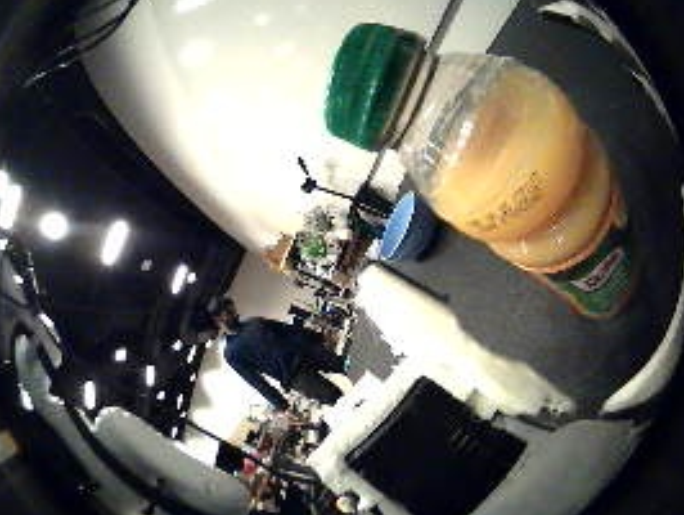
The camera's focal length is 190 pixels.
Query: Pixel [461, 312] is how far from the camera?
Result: About 0.22 m
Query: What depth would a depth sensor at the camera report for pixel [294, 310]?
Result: About 5.04 m
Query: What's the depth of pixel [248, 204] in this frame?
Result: About 2.28 m
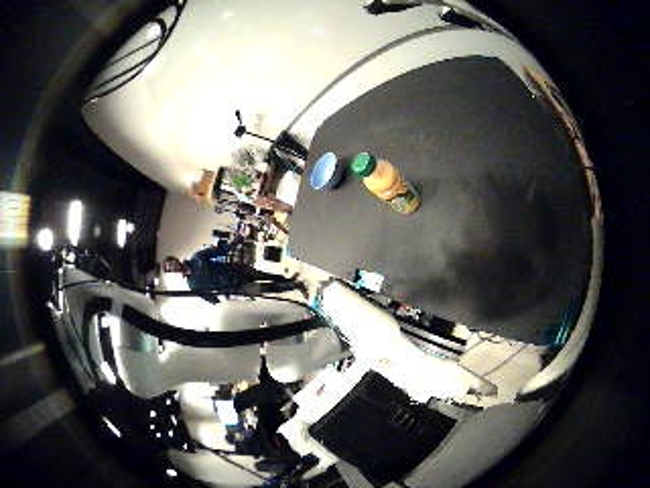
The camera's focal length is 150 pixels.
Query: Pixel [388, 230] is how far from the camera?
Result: About 0.40 m
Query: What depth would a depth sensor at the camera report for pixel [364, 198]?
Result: About 0.49 m
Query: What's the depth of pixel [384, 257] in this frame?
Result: About 0.39 m
